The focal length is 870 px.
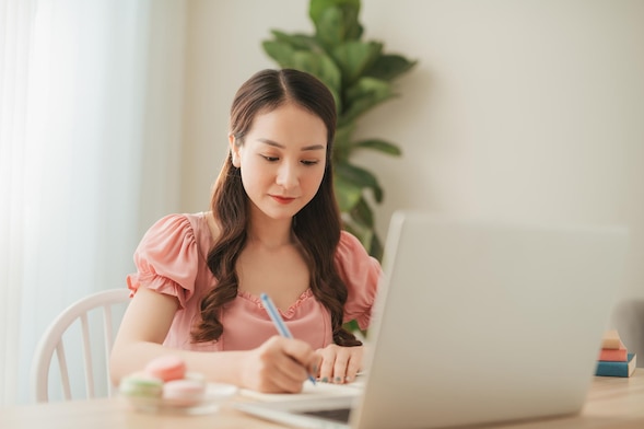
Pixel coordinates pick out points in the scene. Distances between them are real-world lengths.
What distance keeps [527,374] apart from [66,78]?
2205mm

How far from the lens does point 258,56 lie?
3463 millimetres

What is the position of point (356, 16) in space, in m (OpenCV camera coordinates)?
(0.13, -0.71, 3.13)

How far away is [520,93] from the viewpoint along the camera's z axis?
2908 millimetres

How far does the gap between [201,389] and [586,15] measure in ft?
7.42

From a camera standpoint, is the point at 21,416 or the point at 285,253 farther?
the point at 285,253

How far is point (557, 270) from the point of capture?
36.3 inches

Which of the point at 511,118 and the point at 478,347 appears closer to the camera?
the point at 478,347

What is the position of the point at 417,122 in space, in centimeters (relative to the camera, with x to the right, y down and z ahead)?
(34, -33, 311)

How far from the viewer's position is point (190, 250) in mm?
1587

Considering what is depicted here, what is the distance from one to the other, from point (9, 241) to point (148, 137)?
2.46 ft

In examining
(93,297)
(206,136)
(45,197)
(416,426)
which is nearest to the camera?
(416,426)

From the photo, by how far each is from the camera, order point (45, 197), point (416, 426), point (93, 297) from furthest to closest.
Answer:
point (45, 197), point (93, 297), point (416, 426)

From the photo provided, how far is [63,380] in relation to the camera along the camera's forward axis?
1.61 m

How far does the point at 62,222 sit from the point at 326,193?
131 centimetres

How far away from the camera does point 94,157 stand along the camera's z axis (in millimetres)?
2898

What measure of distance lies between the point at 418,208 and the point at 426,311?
228cm

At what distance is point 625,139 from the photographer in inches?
106

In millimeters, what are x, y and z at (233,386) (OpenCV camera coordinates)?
(-107, 208, 1048)

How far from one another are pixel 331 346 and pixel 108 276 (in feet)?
5.90

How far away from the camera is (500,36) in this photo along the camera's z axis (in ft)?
9.69

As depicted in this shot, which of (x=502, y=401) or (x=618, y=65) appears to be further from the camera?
(x=618, y=65)

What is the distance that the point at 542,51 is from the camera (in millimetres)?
2870
